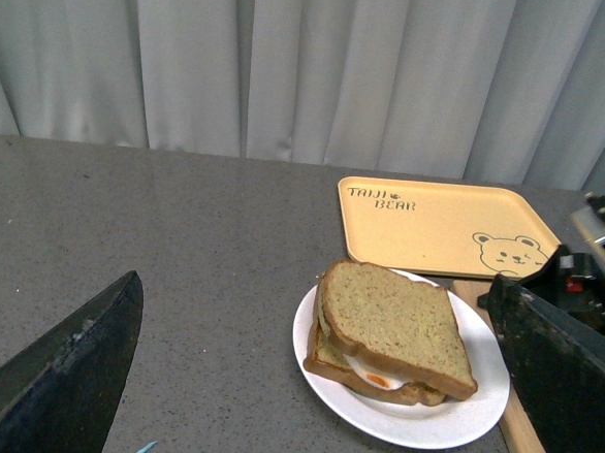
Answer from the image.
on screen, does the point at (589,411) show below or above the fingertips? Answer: below
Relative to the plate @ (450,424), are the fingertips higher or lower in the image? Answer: higher
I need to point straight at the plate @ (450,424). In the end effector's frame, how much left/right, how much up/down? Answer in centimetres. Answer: 13.6 cm to the right, 25.5 cm down
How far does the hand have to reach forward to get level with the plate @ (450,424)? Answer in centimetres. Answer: 12.5 cm
